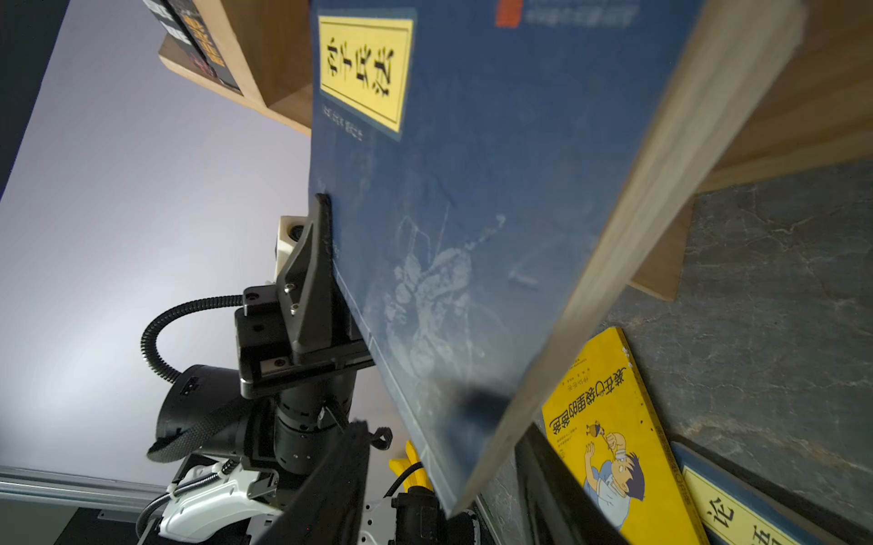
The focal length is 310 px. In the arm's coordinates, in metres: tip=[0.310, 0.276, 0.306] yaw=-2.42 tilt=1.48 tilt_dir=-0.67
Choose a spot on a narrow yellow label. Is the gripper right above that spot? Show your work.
Narrow yellow label: pixel (365, 46)
Where the gripper would land: right of the image
Gap right in the image ≈ 0.067 m (as if seen from straight overhead; perspective puts the point's pixel left of the landing spot)
Gap up in the image ≈ 0.091 m
Image right, in the arm's axes = (cos(yaw), sin(yaw)) = (cos(-2.42), sin(-2.42)) = (-0.751, -0.661)
Image up, in the arm's axes = (-sin(yaw), cos(yaw)) = (0.661, -0.751)
Move = gap right × image right + gap up × image up = 0.067 × (-0.751, -0.661) + 0.091 × (0.661, -0.751) = (0.010, -0.113) m
Goal = tip + move = (0.310, 0.276) + (0.010, -0.113) = (0.320, 0.163) m
Length of the move = √(0.010² + (-0.113)²) = 0.113 m
Lined up (within 0.02 m)? 0.113 ≥ 0.02, so no
